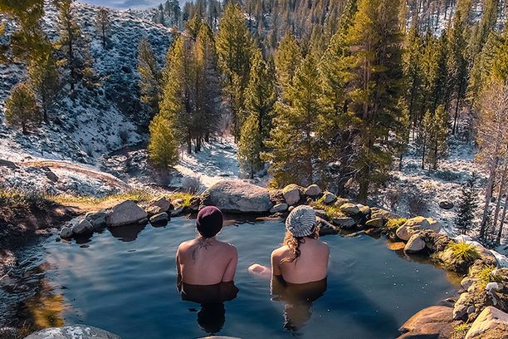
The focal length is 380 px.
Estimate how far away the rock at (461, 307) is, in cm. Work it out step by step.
Edges: (468, 292), (456, 319)
True span ≈ 38.0 cm
Apparent span = √((468 - 456)² + (319 - 292)²) = 30 px
Depth = focal length × true span / apparent span = 380 × 38.0 / 30 = 481.3 cm
